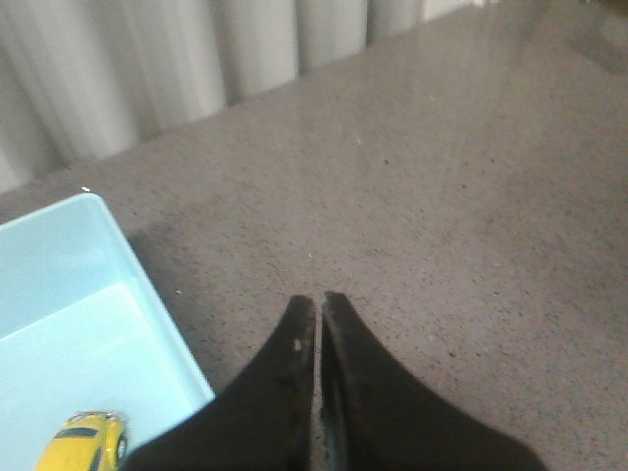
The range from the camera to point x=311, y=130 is sixty centimetres.
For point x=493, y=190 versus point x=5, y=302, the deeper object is point x=493, y=190.
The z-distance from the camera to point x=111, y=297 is forty-one centimetres.
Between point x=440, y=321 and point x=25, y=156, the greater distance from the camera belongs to point x=25, y=156.
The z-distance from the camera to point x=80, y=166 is fifty-four centimetres.
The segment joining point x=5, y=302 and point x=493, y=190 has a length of forty-seven centimetres.
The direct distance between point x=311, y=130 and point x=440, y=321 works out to twenty-nine centimetres.
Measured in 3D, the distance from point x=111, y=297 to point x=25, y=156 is twenty-three centimetres.
